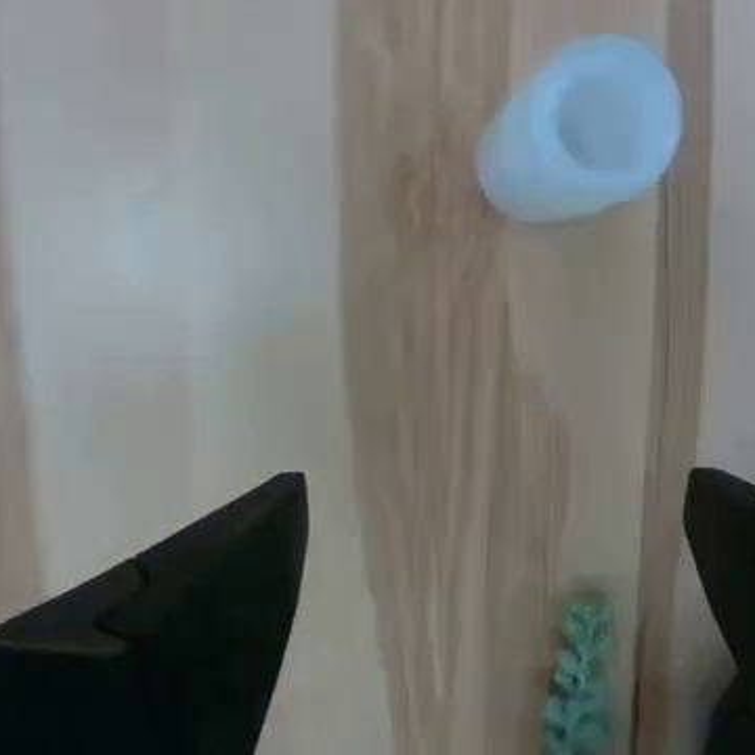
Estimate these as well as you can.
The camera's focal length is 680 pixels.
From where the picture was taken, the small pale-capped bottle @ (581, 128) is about 12.7 cm away.
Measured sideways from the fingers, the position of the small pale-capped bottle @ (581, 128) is 1.8 cm right.
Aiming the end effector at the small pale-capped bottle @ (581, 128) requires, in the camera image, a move up.
